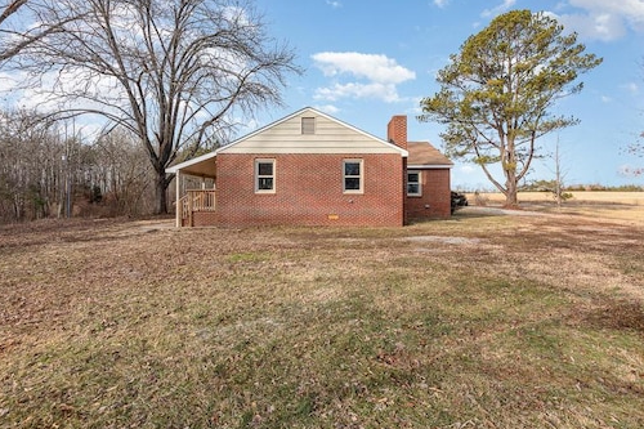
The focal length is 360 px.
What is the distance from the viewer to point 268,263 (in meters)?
6.86

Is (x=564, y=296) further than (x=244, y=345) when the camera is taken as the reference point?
Yes

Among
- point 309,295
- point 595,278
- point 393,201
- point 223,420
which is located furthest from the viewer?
point 393,201

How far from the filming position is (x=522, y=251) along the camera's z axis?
8200 millimetres

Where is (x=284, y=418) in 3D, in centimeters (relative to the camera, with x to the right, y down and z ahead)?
(-24, 128, 236)

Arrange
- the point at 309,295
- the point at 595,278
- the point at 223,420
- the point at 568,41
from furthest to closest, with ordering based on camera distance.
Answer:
the point at 568,41 > the point at 595,278 > the point at 309,295 > the point at 223,420

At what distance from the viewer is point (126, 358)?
10.2ft

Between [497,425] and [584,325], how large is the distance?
2358 mm

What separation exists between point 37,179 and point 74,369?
21.0 metres

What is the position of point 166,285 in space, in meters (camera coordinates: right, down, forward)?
(-2.28, 1.03, 5.35)

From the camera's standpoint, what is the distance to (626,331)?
3807mm

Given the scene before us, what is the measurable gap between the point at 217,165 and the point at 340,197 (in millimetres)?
4845

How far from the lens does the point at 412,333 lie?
3.68 metres

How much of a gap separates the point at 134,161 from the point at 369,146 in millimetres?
16824

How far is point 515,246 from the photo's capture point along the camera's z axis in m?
8.95

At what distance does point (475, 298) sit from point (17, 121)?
68.5 feet

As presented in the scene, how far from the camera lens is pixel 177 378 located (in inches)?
110

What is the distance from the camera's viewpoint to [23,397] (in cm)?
253

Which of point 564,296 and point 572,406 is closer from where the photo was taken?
point 572,406

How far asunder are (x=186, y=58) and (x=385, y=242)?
52.8ft

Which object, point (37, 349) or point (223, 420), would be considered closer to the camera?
point (223, 420)

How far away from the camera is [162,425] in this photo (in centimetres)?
225

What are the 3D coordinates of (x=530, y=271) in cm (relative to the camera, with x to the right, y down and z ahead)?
(351, 94, 629)
